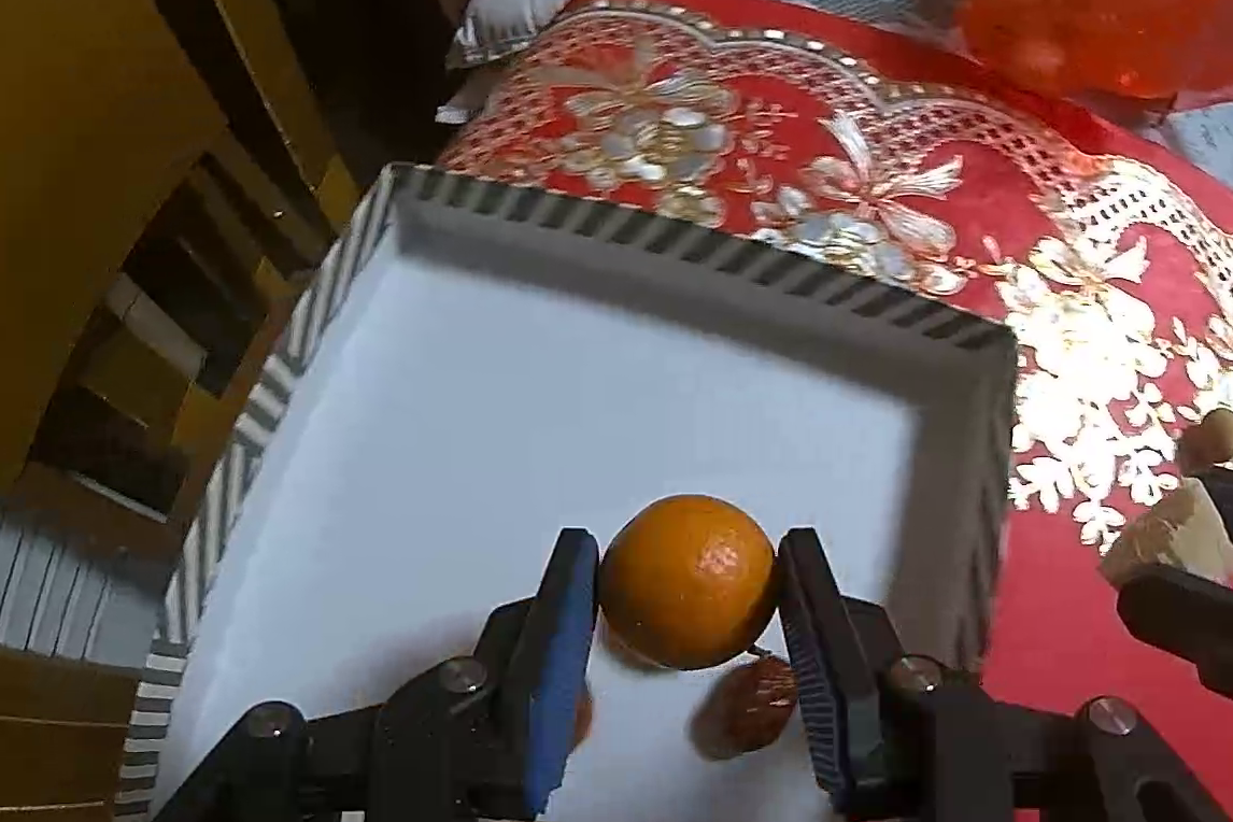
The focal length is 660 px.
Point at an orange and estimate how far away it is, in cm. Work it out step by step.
Pixel: (685, 577)
Edge pixels: (599, 582), (770, 582)
Size in pixels = 770 - 599 = 171 px
True size ~ 2.9 cm
Distance = focal length * true size / size in pixels = 660 * 2.9 / 171 = 11.2 cm
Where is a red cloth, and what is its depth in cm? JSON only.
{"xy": [1158, 300], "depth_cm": 25.2}
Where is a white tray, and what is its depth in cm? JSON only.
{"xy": [530, 364], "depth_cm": 21.6}
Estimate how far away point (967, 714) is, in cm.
6.7
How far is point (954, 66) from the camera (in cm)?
30.7
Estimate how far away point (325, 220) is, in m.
0.723
